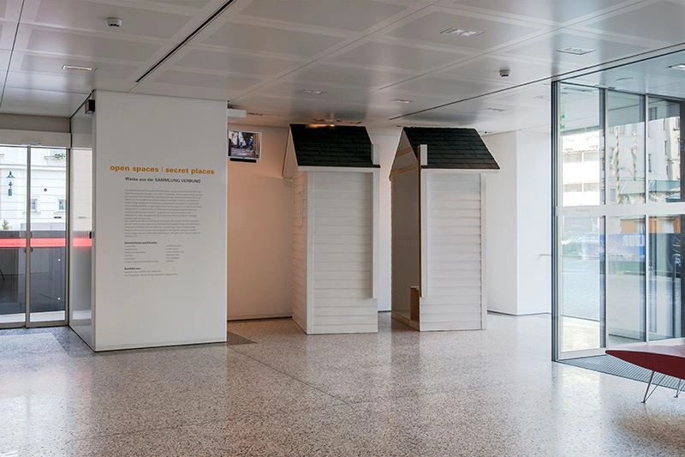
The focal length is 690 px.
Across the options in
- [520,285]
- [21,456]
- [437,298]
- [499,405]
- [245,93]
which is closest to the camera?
[21,456]

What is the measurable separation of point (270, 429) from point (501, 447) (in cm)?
160

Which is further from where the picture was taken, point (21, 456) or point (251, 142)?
point (251, 142)

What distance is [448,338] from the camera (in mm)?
9078

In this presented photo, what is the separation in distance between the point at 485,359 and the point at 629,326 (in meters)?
1.72

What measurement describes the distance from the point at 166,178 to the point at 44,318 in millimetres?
3720

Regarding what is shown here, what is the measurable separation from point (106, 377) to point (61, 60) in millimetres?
3080

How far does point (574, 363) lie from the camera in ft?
24.3

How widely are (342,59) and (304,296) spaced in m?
4.02

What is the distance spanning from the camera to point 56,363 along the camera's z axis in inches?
288

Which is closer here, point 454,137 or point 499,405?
point 499,405

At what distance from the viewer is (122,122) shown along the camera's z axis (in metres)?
8.09

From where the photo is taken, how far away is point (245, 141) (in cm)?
1094

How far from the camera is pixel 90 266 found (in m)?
8.45

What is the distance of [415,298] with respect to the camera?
32.9 feet

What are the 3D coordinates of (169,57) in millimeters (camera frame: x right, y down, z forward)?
(-1641, -1621, 6504)

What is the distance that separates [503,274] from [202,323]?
18.2 feet

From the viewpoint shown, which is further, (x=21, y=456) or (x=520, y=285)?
(x=520, y=285)

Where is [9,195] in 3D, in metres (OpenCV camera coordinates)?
(-5.01, -0.50, 10.35)

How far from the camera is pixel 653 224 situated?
7586mm

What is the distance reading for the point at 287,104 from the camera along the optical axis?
29.2ft

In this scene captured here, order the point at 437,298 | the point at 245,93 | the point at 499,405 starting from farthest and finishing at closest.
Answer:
the point at 437,298 > the point at 245,93 > the point at 499,405

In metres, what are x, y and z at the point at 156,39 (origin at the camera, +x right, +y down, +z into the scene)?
(-1.60, -1.62, 5.89)
